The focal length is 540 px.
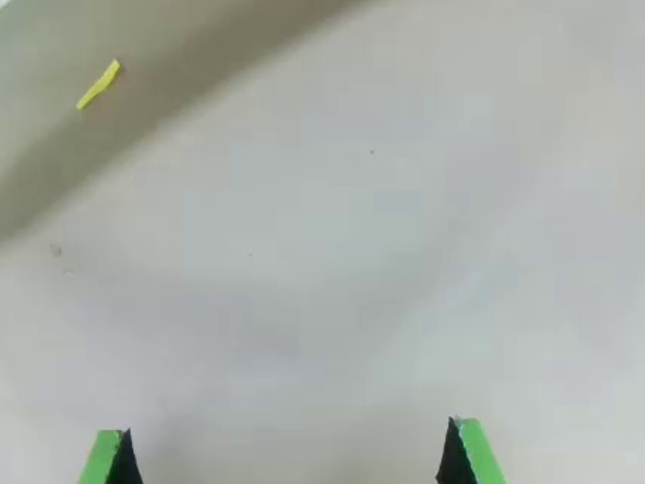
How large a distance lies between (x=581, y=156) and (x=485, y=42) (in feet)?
0.239

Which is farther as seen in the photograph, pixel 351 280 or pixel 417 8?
pixel 417 8

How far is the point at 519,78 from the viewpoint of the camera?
0.821ft

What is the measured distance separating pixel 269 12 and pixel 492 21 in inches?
4.48

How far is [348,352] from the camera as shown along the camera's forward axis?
23.1 cm

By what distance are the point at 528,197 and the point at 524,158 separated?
19mm

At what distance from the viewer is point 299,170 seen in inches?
9.69

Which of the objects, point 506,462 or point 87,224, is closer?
point 506,462

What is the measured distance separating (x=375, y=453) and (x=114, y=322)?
13.3cm

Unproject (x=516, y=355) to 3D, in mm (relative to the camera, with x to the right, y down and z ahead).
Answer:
(87, 49, 228)

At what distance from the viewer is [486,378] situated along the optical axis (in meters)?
0.227

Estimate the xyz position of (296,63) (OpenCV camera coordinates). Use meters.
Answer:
(-0.012, -0.087, 0.256)

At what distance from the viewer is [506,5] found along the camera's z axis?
0.847 feet

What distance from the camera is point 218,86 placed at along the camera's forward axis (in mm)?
256

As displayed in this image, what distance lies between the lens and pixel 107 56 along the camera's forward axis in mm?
263

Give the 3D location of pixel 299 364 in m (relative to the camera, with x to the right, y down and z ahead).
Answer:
(-0.010, 0.053, 0.231)

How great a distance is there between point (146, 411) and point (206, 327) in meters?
0.048

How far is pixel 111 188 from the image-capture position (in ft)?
0.817

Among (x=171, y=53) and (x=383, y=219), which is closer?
(x=383, y=219)

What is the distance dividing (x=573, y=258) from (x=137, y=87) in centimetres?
22.7

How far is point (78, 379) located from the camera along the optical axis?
23.3 cm
